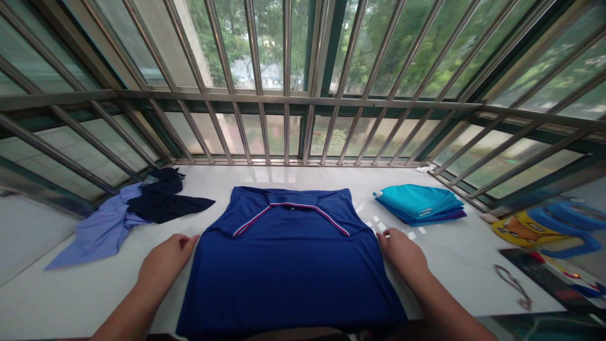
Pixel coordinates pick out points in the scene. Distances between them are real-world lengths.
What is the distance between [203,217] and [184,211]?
8.8 cm

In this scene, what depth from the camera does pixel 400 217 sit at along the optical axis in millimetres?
512

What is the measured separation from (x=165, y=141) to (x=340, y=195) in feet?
3.02

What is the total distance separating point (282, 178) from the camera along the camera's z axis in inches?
34.31

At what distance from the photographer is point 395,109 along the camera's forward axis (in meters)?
0.63

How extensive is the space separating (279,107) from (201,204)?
0.60m

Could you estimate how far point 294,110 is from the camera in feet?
2.13

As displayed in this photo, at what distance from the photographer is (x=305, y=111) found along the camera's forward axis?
0.65 meters

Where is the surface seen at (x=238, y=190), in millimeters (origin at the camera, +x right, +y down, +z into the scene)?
(-259, 139, 637)

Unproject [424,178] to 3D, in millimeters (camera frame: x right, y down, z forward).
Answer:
(665, 90, 779)

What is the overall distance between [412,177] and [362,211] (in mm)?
427

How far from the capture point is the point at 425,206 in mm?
503

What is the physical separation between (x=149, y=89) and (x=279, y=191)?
26.86 inches

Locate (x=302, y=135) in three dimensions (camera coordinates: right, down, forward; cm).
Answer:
(2.0, -20.7, 76.2)

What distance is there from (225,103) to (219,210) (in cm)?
56.7

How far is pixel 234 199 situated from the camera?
23.34 inches

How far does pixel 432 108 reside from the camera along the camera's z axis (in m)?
0.60

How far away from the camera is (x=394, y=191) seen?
0.59 m
